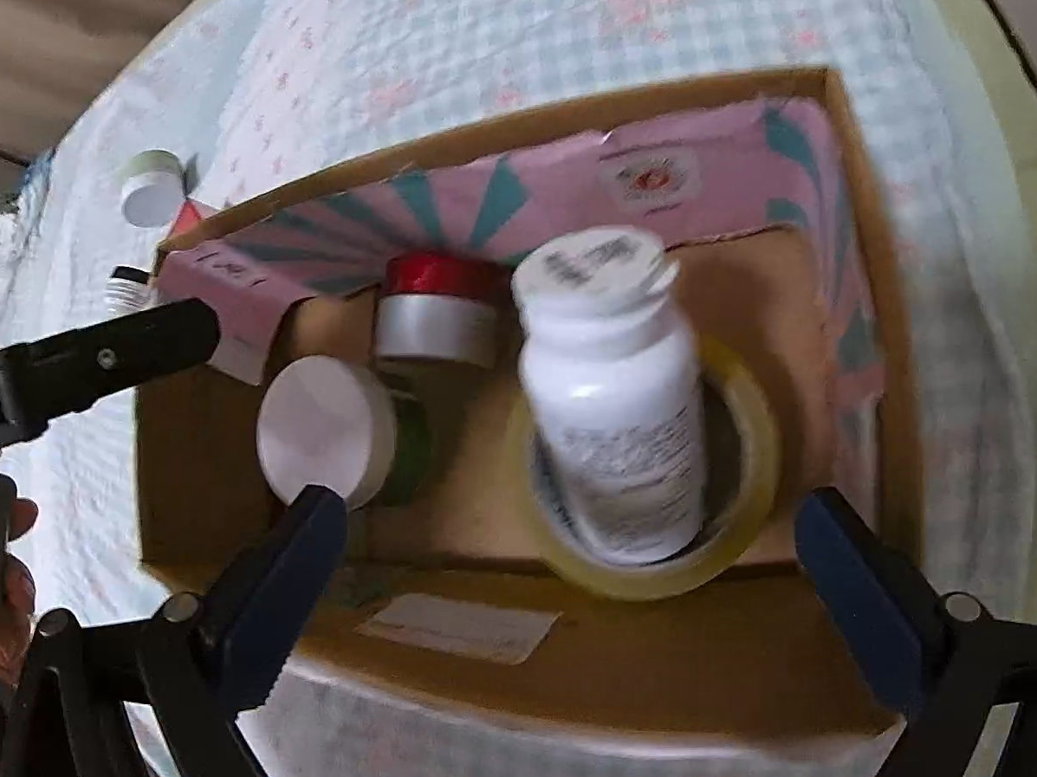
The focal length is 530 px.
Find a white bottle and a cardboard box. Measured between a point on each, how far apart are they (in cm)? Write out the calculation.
White bottle: at (611, 369), depth: about 12.6 cm
Cardboard box: at (741, 658), depth: about 12.1 cm
Offset in the image plane: about 8.8 cm
Depth offset = 12.6 - 12.1 = 0.5 cm
Straight-line distance = sqrt(offset in the image plane^2 + depth offset^2) = sqrt(8.8^2 + 0.5^2) = 8.8 cm
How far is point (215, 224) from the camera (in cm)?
19.8
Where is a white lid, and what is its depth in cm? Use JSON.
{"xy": [327, 420], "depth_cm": 19.4}
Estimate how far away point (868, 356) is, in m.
0.107
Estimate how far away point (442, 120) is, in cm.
27.5
